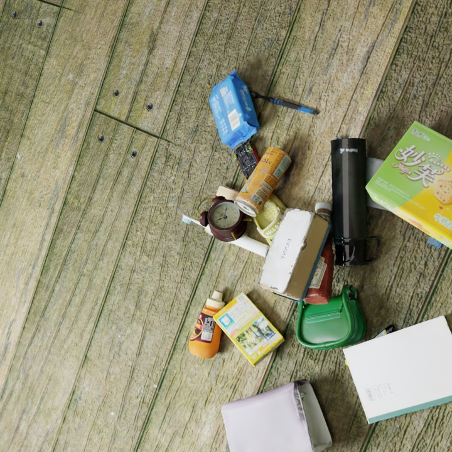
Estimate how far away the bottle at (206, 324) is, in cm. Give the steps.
Edges: (219, 290), (200, 357)
Physical span ~ 15.5 cm
Apparent span = sqrt((219 - 200)**2 + (357 - 290)**2) = 70 px
Focal length ~ 580 px
Depth = focal length * physical span / apparent span = 580 * 15.5 / 70 = 128.4 cm
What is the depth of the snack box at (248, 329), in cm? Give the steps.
Edges: (226, 304), (269, 353)
Physical span ~ 13.9 cm
Apparent span = sqrt((269 - 226)**2 + (353 - 304)**2) = 65 px
Depth = focal length * physical span / apparent span = 580 * 13.9 / 65 = 124.0 cm
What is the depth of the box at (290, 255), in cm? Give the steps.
Edges: (310, 211), (278, 294)
Physical span ~ 17.1 cm
Apparent span = sqrt((310 - 278)**2 + (294 - 211)**2) = 89 px
Depth = focal length * physical span / apparent span = 580 * 17.1 / 89 = 111.4 cm
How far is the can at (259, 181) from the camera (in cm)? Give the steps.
Edges: (283, 151), (242, 212)
Physical span ~ 15.4 cm
Apparent span = sqrt((283 - 242)**2 + (212 - 151)**2) = 73 px
Depth = focal length * physical span / apparent span = 580 * 15.4 / 73 = 122.4 cm
